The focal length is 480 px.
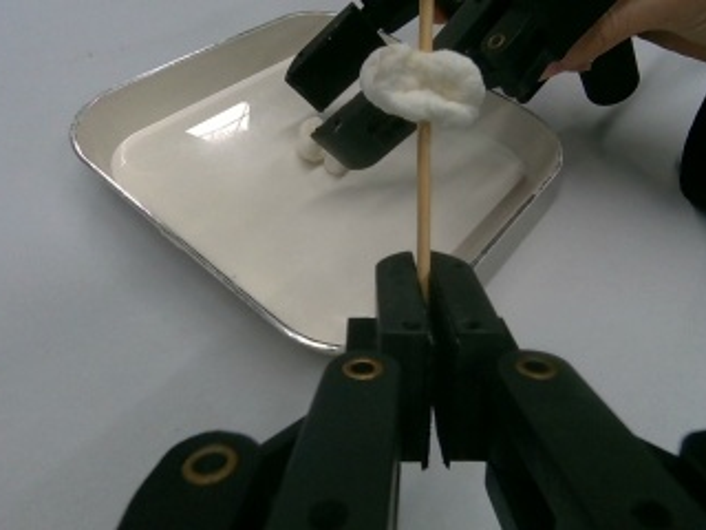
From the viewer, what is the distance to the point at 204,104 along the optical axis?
0.21 metres

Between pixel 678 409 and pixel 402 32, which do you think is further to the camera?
pixel 402 32

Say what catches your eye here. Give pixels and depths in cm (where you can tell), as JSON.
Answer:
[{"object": "thin wooden skewer", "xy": [424, 166]}, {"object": "white metal-rimmed tray", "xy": [232, 208], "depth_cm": 17.9}]

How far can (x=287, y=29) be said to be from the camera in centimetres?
23.6

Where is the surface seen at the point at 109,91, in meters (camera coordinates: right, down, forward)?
(-0.093, -0.066, 0.185)

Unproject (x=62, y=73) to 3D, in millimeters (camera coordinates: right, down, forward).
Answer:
(-131, -87, 220)

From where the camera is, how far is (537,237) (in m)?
0.19

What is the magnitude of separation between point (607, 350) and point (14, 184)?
22.0cm

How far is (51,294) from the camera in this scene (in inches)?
6.02

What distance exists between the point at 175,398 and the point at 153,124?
0.12 meters

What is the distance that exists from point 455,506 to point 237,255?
0.10m

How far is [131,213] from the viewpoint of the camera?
17.6 centimetres

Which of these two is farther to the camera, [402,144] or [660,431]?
[402,144]

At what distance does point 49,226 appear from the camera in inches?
6.64

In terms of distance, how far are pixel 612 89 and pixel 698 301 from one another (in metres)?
0.10

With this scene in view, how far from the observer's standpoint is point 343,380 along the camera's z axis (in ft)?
0.21

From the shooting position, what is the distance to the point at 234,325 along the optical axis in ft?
0.50

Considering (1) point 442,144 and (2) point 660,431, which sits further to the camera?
(1) point 442,144
